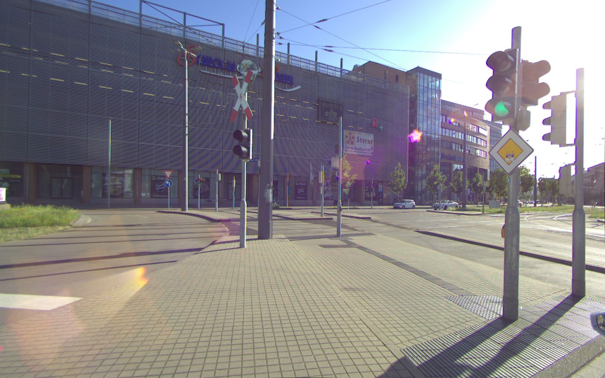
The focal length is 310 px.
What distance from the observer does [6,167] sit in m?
33.8

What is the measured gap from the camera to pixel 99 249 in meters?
8.02

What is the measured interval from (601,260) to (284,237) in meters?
8.90

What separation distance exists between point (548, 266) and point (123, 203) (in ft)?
124

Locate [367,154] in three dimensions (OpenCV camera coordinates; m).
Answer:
(12.06, -6.76, 59.18)

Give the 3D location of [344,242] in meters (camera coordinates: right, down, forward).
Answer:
(1.30, 1.58, 10.05)

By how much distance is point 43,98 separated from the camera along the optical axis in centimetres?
3487

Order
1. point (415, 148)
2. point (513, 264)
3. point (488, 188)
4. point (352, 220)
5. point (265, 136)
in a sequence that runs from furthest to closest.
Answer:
point (488, 188), point (415, 148), point (352, 220), point (265, 136), point (513, 264)

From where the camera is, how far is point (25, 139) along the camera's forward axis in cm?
3411

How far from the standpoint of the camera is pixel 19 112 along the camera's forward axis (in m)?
33.8

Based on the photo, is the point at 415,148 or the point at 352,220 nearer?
the point at 352,220

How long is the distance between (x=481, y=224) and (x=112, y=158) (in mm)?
39793

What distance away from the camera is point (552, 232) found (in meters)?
15.2

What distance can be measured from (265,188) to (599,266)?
28.2 feet

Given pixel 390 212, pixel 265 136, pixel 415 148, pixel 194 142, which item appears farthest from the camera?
pixel 415 148

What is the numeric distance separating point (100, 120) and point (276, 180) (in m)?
24.5

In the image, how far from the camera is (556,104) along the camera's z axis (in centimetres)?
526

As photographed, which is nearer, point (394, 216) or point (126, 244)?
point (126, 244)

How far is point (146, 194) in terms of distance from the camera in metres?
40.6

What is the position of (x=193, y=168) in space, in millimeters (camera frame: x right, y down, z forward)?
(-15637, -3018, 43483)

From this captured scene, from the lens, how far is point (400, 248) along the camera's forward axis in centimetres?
897

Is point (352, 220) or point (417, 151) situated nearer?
point (352, 220)

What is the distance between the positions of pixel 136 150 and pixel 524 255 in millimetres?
41815
